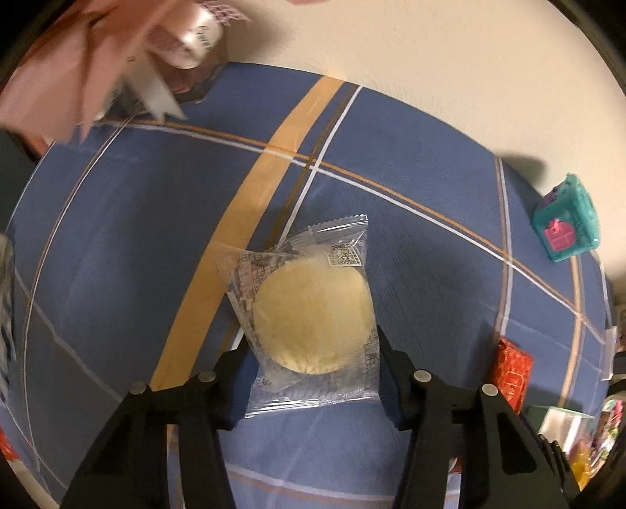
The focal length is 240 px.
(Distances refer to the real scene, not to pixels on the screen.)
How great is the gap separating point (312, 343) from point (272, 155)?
149 mm

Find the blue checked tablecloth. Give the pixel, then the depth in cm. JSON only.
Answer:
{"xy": [137, 235], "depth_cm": 14.8}

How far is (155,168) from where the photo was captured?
0.540 feet

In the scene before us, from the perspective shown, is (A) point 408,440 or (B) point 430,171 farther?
(B) point 430,171

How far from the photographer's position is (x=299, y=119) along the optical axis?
19.2 cm

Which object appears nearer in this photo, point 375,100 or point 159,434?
point 159,434

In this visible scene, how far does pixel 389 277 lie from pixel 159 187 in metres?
0.192

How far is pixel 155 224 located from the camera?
0.152 meters

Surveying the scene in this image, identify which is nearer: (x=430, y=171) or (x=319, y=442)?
(x=319, y=442)

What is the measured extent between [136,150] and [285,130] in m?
0.151

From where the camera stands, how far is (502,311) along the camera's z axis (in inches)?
6.41

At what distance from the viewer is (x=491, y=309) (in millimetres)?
162

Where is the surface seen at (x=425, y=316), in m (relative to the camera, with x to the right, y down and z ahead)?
(0.080, 0.034, 0.155)

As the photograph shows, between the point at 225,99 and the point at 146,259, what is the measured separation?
7.08 inches

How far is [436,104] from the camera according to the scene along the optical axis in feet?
0.681

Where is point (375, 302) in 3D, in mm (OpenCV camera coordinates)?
(42, 22, 154)

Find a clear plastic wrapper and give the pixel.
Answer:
[311,313]

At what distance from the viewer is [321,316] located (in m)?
0.099

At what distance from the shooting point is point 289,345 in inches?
3.89
